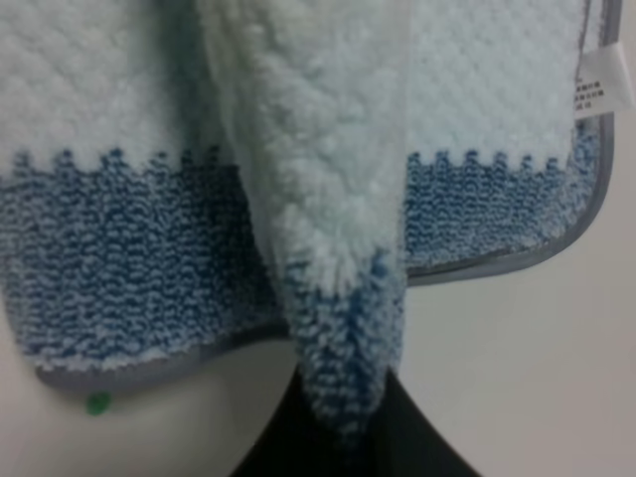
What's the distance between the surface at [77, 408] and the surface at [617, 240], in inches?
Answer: 7.7
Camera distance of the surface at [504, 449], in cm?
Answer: 23.5
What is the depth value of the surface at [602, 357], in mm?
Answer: 239
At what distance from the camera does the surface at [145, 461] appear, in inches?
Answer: 7.5
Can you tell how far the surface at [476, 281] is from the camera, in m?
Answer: 0.214
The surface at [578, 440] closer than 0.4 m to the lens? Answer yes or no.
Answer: yes
